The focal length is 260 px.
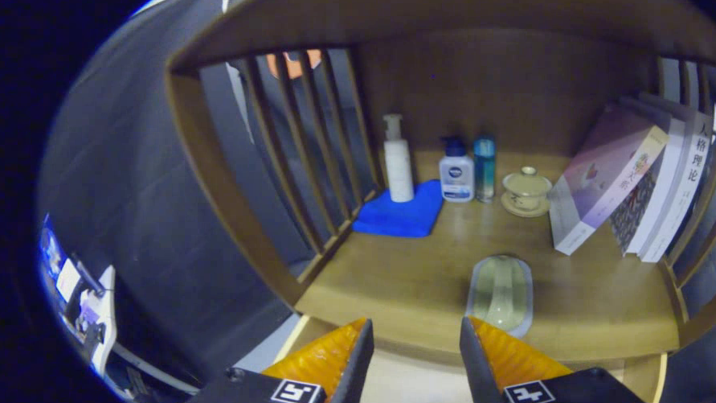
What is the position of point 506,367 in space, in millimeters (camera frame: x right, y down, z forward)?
(54, 77, 69)

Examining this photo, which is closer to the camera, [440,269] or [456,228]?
[440,269]

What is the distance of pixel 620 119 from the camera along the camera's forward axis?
0.19 m

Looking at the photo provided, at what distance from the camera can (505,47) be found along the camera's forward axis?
0.28m

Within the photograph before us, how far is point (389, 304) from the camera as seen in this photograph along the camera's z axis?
11.61 inches

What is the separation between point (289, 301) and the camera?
0.32 m

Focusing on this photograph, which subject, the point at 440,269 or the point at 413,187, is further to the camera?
the point at 413,187

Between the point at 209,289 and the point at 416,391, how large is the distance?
998mm

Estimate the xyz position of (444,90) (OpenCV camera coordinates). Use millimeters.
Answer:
(131, -216, 378)

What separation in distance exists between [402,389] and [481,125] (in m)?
0.50

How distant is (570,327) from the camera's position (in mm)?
176

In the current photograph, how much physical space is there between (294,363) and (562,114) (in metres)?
0.48

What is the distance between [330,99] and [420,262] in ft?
1.03

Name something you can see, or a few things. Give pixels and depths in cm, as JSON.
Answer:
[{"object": "lidded cup", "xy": [527, 188], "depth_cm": 33.9}, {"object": "pale green oval dish", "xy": [501, 293], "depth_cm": 21.8}, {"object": "small bottle", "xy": [457, 171], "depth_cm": 41.6}, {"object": "blue cloth", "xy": [401, 215], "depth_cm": 41.7}, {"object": "pump bottle", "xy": [398, 162], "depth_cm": 45.1}]

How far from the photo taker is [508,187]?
0.36 m

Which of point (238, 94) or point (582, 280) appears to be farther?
point (238, 94)

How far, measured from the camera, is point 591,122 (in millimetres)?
272

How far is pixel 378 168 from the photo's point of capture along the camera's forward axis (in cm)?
52.9
